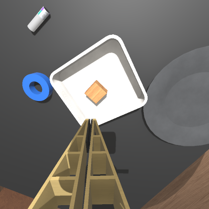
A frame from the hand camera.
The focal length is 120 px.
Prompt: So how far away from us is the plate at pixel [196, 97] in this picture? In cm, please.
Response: approximately 27 cm

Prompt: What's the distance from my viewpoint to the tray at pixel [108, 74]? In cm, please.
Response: approximately 27 cm

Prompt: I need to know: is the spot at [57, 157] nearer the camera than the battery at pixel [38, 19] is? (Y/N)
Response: N

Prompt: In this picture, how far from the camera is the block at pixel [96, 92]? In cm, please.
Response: approximately 26 cm

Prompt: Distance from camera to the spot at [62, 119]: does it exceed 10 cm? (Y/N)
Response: Y

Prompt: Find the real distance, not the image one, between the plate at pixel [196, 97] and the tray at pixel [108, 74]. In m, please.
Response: approximately 0.20 m

